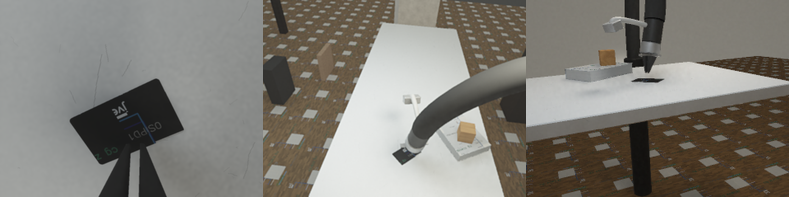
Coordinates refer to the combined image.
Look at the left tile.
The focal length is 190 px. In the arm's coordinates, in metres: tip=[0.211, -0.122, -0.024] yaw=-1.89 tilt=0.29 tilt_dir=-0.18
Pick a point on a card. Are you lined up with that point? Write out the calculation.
Card: pixel (128, 122)
Going straight down, the gripper lands at: (137, 131)
Error right in the image ≈ -0.007 m
Error up in the image ≈ 0.009 m
Image right, in the arm's axes = (cos(yaw), sin(yaw)) = (cos(-1.89), sin(-1.89)) = (-0.314, -0.949)
Image up, in the arm's axes = (-sin(yaw), cos(yaw)) = (0.949, -0.314)
Move = error right · image right + error up · image up = -0.007 · (-0.314, -0.949) + 0.009 · (0.949, -0.314) = (0.011, 0.004) m
Goal = tip + move = (0.211, -0.122) + (0.011, 0.004) = (0.222, -0.118) m
Distance to move = √(0.011² + 0.004²) = 0.012 m
Lined up (within 0.02 m)? 0.012 < 0.02, so yes
